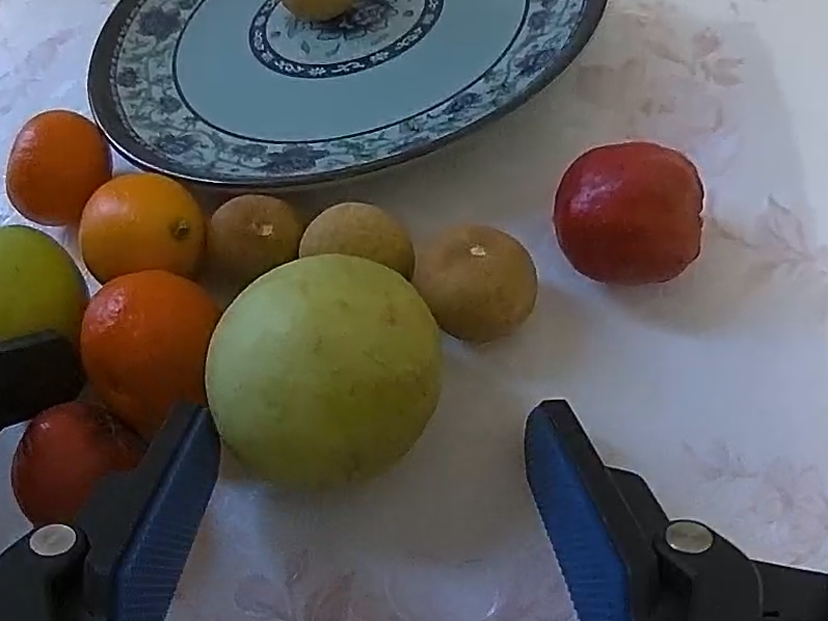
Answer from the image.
For someone standing opposite the camera and facing it, is the red fruit at [631, 200] to their right or left of the big green fruit at [324, 359]?
[A] right
[B] left
Answer: B
Would pushing the red fruit at [631, 200] to the right, as seen from the camera, move it toward the big green fruit at [324, 359]?
[A] yes
[B] no
Answer: B
